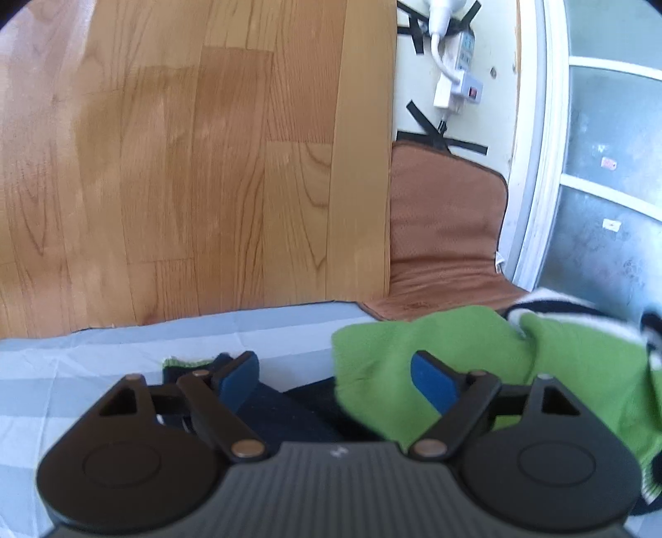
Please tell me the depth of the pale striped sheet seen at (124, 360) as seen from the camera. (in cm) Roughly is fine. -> 26 centimetres
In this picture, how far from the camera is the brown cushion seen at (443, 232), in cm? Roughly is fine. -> 51 centimetres
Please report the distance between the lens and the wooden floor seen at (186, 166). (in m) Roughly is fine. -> 0.31 metres
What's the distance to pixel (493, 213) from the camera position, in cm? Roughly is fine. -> 57 centimetres
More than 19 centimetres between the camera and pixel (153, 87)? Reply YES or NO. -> YES
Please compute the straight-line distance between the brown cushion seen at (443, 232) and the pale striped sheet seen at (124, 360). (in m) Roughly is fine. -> 0.51 metres
